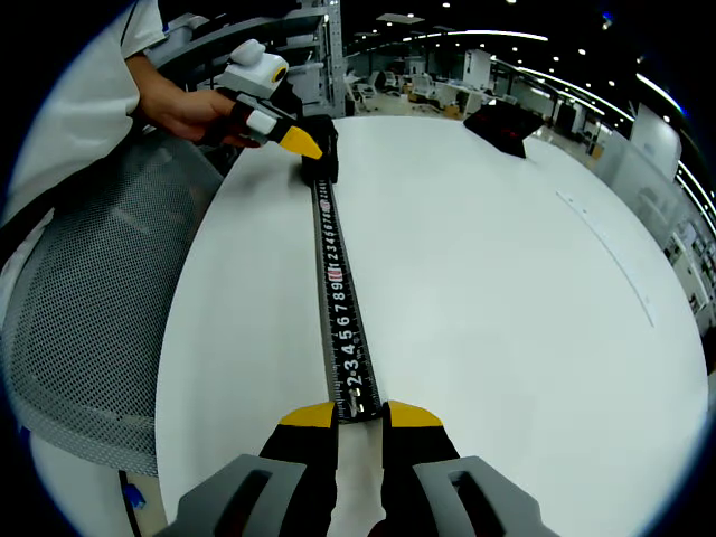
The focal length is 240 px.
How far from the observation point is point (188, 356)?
0.14 metres

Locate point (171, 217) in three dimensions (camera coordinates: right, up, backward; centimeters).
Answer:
(-24.7, 8.6, -22.7)

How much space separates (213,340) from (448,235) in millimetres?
225

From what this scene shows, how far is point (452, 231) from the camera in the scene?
8.59 inches

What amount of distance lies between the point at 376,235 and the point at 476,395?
15.7 centimetres

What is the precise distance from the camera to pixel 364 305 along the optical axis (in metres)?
0.17

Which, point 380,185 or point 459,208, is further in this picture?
point 380,185

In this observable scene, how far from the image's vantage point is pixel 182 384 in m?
0.13

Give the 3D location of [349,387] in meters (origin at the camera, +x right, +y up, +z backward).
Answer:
(-0.006, -0.054, -0.114)

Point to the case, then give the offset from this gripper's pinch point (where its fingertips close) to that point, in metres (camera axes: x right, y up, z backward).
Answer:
(321, 162), offset (-0.052, 0.208, -0.133)

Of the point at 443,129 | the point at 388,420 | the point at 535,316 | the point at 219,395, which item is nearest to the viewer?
the point at 388,420

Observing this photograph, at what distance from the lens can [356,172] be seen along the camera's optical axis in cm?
29.6

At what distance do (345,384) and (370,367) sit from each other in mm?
17

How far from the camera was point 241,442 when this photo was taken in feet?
0.36

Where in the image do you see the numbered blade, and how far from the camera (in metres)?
(338,305), 0.154 metres

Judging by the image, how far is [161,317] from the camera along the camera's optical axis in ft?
0.60

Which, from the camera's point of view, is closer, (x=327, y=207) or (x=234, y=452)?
(x=234, y=452)

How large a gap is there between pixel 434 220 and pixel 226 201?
269 mm

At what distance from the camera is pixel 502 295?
0.562 ft
